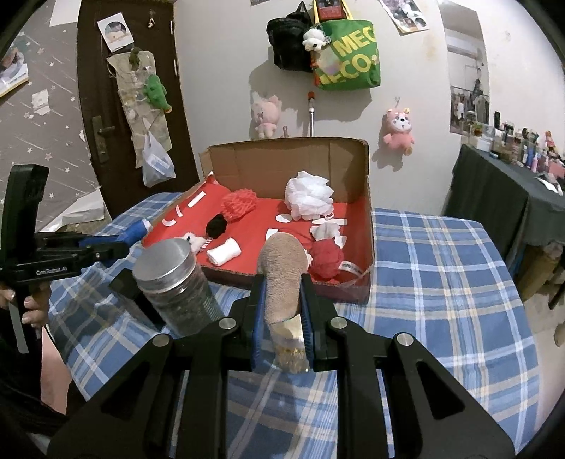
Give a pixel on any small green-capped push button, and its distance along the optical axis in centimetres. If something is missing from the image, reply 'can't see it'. can't see it
